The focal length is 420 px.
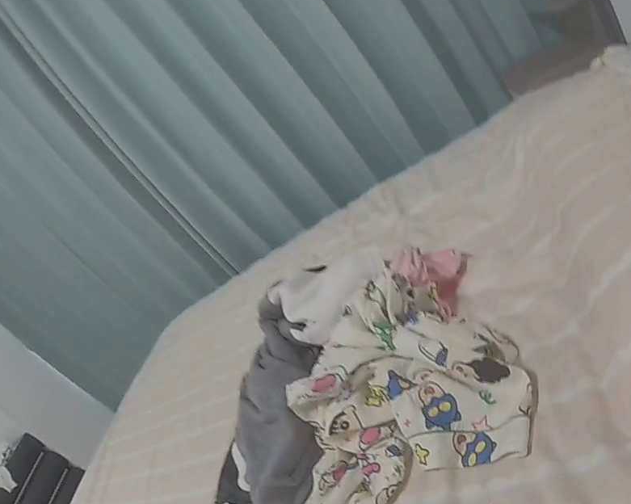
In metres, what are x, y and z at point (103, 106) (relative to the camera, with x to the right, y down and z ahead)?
(-0.851, -0.587, 1.613)

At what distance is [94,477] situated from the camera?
3.692ft

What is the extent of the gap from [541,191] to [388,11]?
1022 mm

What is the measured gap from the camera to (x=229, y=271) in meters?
1.902

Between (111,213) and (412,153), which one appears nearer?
(412,153)

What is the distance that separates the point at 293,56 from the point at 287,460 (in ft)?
4.321

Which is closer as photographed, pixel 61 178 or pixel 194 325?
pixel 194 325

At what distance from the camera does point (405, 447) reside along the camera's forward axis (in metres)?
0.411

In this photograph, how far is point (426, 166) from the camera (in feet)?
3.690

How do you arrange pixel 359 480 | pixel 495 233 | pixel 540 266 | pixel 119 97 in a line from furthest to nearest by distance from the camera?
pixel 119 97, pixel 495 233, pixel 540 266, pixel 359 480

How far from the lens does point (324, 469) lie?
0.455 m

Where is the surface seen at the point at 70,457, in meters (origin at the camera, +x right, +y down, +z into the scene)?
(-1.637, 1.228, 2.367)

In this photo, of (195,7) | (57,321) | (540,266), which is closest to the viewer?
(540,266)

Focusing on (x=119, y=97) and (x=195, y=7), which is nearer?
(x=195, y=7)

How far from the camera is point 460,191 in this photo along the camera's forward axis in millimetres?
829

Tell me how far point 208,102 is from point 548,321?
1448 millimetres

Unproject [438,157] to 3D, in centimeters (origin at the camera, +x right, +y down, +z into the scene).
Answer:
(32.9, -26.6, 112.2)

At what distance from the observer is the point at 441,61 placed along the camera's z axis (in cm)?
135.6

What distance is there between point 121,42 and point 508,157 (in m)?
1.454

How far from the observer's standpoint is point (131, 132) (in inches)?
65.08

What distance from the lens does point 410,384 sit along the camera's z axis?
424 millimetres

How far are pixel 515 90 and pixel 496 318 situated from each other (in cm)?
105.3

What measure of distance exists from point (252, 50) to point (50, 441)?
2.509 metres
